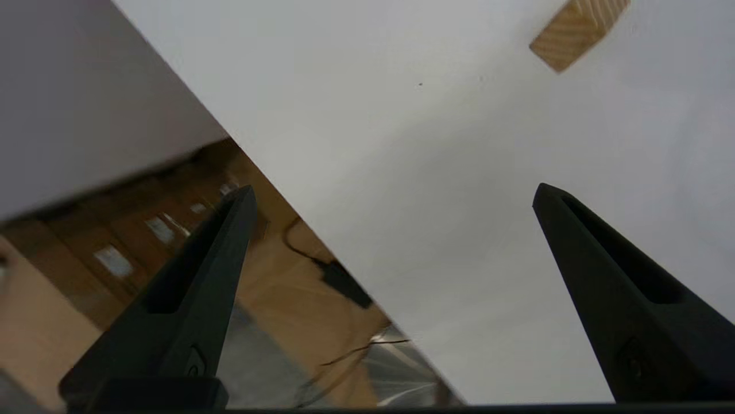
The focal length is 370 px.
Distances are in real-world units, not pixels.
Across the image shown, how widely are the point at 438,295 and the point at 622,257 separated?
0.214 meters

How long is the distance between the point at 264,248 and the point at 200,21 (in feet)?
3.627

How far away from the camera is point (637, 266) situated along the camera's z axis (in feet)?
0.285

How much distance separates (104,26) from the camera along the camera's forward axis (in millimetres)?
357

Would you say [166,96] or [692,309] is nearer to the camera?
[692,309]

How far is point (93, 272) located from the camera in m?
0.732

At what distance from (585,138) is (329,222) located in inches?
7.47

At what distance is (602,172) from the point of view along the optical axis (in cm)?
23.2

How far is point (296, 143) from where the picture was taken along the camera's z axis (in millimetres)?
283

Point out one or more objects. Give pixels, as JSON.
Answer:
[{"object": "cable", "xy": [338, 276]}]

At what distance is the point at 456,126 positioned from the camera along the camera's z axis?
246mm

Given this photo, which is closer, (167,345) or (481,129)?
(167,345)

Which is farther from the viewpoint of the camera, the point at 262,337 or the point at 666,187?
the point at 262,337

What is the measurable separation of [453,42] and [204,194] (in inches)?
41.42

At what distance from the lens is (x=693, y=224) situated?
0.749ft

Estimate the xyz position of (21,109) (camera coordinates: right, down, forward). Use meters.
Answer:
(-0.359, -0.105, 0.376)

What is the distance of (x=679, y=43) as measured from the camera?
7.82 inches

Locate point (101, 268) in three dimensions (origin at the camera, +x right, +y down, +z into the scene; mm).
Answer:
(-553, 115, 749)
